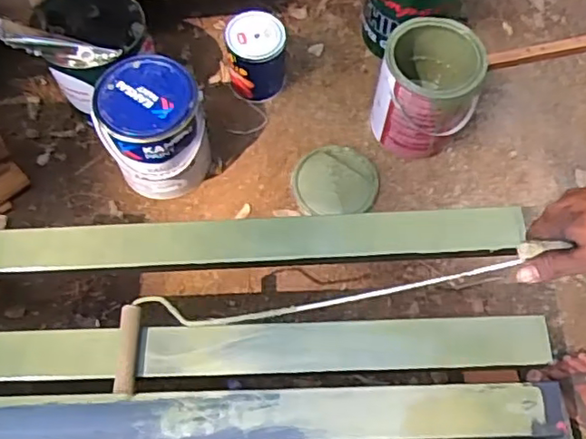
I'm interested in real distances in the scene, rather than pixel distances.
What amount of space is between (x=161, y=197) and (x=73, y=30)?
360mm

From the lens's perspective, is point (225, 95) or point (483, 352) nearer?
point (483, 352)

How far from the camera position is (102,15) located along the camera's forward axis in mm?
1107

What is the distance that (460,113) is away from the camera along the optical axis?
102.5cm

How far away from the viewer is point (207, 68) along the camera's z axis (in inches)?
47.92

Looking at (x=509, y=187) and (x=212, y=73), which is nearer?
(x=509, y=187)

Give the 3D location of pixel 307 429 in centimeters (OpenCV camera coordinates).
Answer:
(1.6, 23.0, 66.6)

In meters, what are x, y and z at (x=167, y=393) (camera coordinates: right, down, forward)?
(-0.143, 0.197, 0.690)

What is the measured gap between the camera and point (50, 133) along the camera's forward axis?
116.3 centimetres

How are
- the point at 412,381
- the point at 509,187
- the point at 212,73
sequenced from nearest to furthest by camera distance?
the point at 412,381
the point at 509,187
the point at 212,73

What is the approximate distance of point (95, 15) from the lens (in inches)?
43.63

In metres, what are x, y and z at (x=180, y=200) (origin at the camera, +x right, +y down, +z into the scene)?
(-0.203, -0.034, 1.096)

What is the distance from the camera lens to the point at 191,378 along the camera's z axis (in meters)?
0.697

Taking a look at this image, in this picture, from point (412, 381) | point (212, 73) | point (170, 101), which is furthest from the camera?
point (212, 73)

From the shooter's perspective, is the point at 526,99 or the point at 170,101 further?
the point at 526,99

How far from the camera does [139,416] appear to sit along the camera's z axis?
2.230ft

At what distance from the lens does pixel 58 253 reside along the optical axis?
0.755 m

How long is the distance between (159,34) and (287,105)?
30.9 cm

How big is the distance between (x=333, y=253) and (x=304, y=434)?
21.4 centimetres

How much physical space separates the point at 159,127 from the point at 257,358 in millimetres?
413

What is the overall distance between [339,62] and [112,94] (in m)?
0.478

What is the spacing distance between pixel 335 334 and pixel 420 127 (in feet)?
1.518

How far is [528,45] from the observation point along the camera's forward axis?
1.226m
